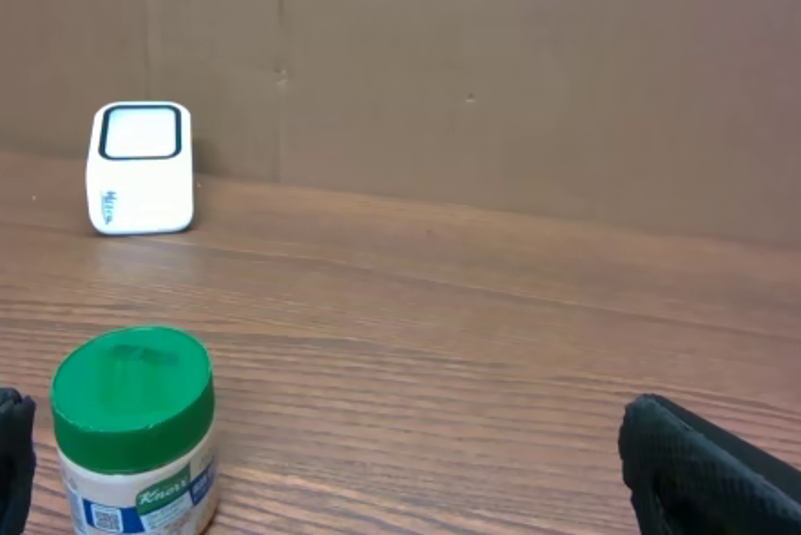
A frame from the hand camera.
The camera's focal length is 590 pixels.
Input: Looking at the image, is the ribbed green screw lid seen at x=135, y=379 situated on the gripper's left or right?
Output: left
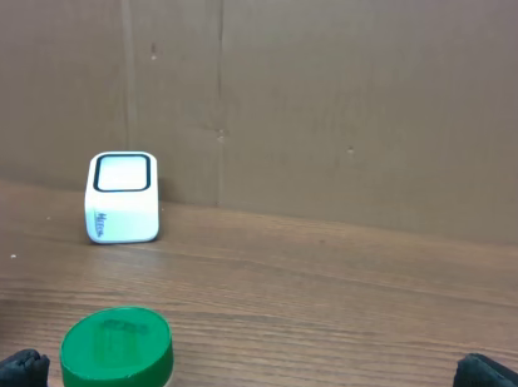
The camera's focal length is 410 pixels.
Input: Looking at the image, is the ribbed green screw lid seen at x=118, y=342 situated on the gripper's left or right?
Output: left
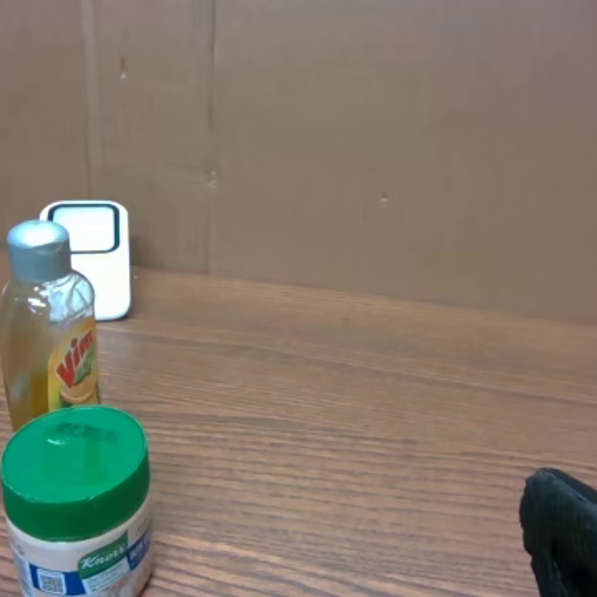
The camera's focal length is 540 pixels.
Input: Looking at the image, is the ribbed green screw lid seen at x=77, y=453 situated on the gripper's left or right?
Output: left
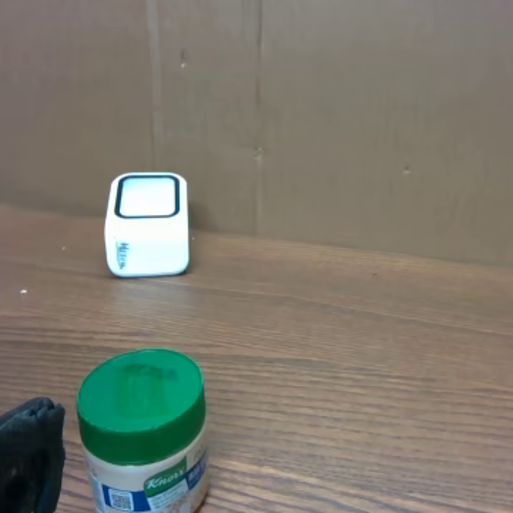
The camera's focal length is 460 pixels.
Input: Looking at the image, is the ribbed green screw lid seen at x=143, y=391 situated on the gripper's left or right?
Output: left
